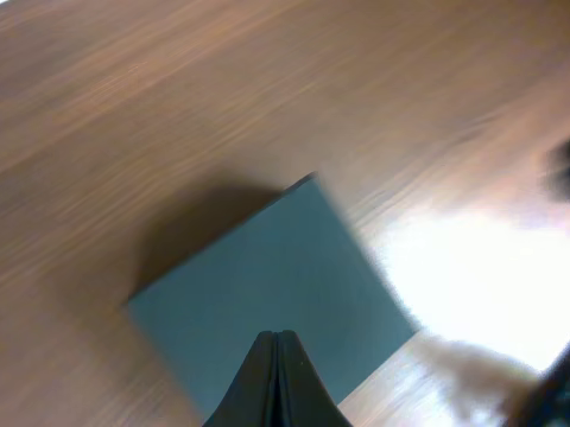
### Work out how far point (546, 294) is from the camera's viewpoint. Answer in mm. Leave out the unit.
524

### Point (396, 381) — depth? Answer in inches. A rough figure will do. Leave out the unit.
18

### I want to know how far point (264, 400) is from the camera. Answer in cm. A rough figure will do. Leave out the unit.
6

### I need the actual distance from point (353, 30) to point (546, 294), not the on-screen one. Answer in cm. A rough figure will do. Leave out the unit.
44

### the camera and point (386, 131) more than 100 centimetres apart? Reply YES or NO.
NO

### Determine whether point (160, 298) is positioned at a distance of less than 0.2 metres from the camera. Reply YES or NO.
NO

